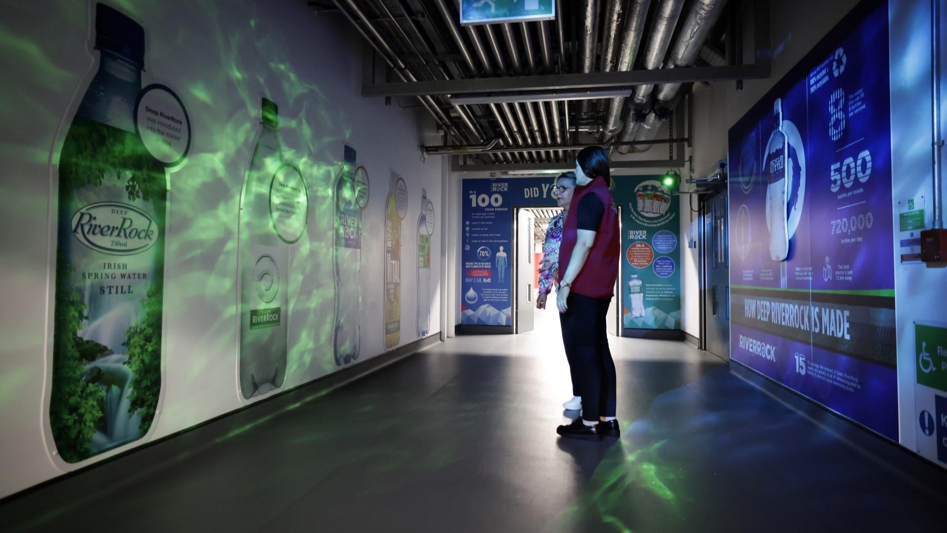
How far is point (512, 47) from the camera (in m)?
4.039
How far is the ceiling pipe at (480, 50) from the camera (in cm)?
409.0
